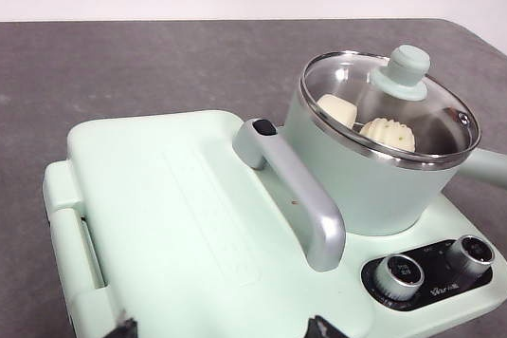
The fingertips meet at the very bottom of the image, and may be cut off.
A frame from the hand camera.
Prompt: Is the lid knob within a radius of 29 inches around the gripper fingertips? Return a boolean.
Response: true

Prompt: How far must the jaws travel forward to reach the level of the curved chrome handle at (x=258, y=142), in inches?
Response: roughly 9.3 inches

Prompt: What's the end-effector-frame vertical offset between the gripper's line and the curved chrome handle at (x=258, y=142), in inches?
Response: up: 0.6 inches

Prompt: Which way must you shift to be aligned with the curved chrome handle at (x=258, y=142): left or right?
Response: right

